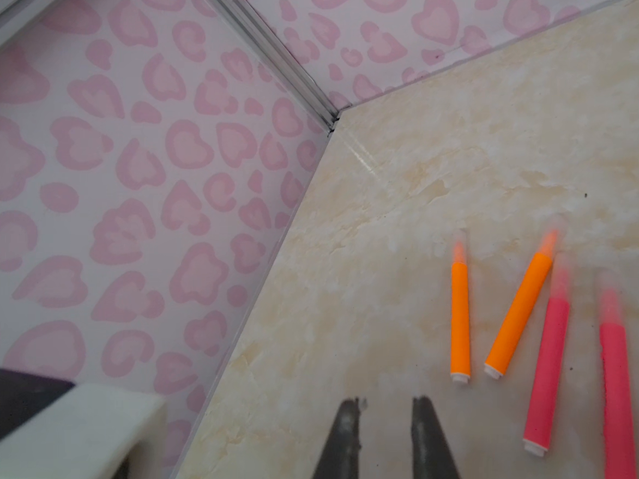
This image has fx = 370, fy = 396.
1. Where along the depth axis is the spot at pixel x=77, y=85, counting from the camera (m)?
Roughly 0.517 m.
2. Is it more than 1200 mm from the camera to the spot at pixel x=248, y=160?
nope
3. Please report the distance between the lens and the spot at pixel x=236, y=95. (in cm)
Depth: 65.1 cm.
